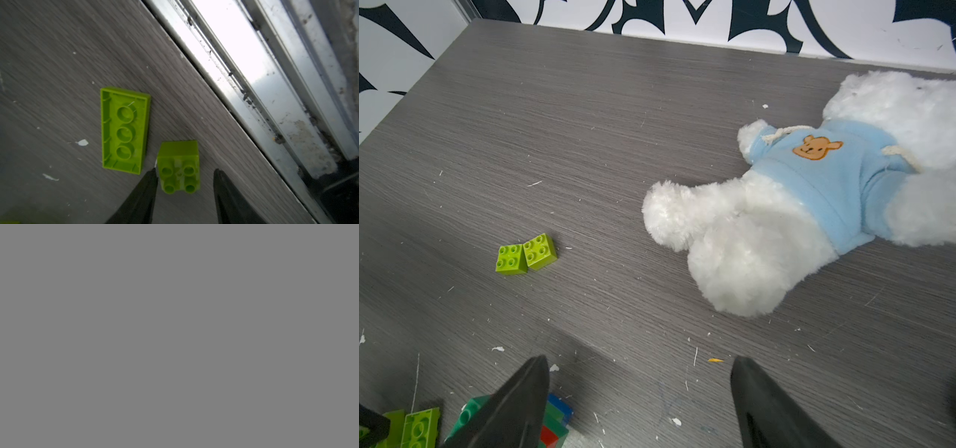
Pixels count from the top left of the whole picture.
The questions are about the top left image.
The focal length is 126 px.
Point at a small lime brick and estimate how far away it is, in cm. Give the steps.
Location: (178, 166)
Edge pixels: (156, 168), (200, 166)
Span in pixels = √((200 − 156)² + (168 − 166)²) = 44 px
Real span ≈ 3.2 cm
Depth = focal length × real span / span in pixels = 126 × 3.2 / 44 = 9.2 cm
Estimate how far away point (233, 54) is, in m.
0.088
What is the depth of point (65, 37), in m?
0.089
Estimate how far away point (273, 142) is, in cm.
10.7
